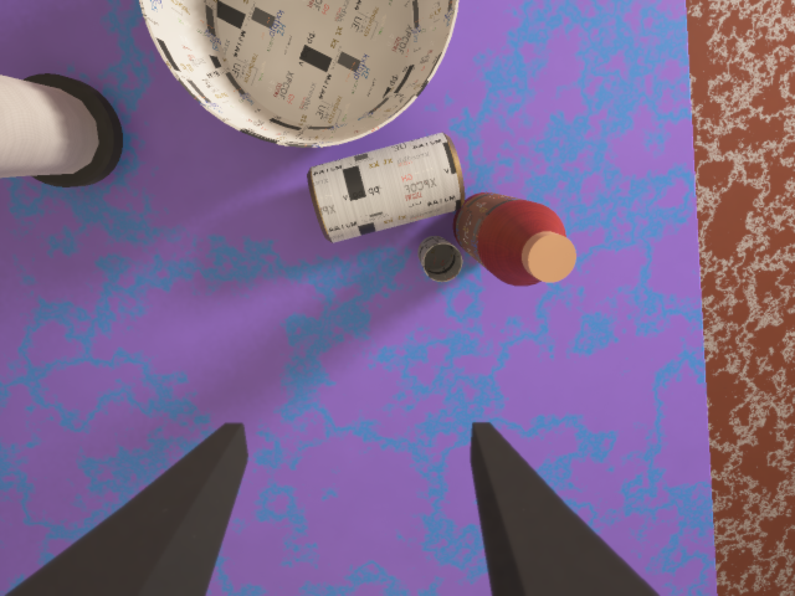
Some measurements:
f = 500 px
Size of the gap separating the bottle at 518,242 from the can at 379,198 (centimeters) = 0.5
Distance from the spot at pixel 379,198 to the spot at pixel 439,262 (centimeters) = 10.6
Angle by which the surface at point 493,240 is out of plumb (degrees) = 26
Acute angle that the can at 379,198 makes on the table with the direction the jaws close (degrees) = 14
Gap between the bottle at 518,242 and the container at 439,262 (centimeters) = 0.6
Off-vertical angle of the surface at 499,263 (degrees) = 26
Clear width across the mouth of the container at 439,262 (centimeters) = 3.2
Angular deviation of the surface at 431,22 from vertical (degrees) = 12
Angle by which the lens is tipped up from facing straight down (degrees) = 15
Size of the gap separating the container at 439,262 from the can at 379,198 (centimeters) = 2.1
